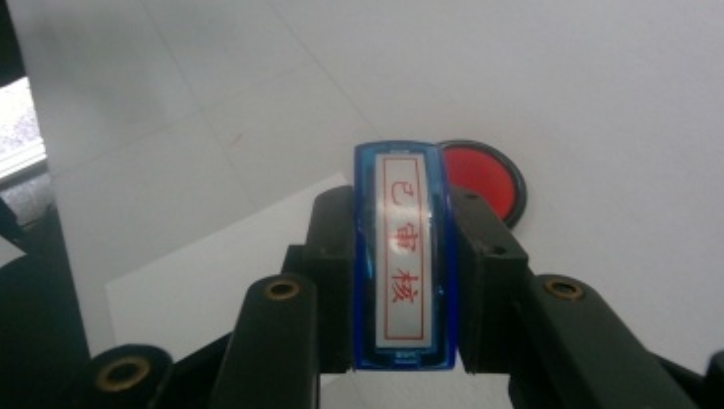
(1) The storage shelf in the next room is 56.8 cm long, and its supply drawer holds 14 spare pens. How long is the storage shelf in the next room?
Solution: 56.8 cm
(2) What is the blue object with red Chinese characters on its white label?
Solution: It is a stamp, with its text label facing the camera.
(3) how far away is the stamp located at column 404, row 257 from the camera in this shot
(in inches)
Solution: 3.4
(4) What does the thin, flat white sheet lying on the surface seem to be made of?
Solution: It seems to be made of paper.
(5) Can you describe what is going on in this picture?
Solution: A black gripper is holding a blue stamp with a white label and red Chinese characters between its two jaws. Behind it, a round red pad with a black rim rests on a pale surface, and a white sheet of paper lies to the left.
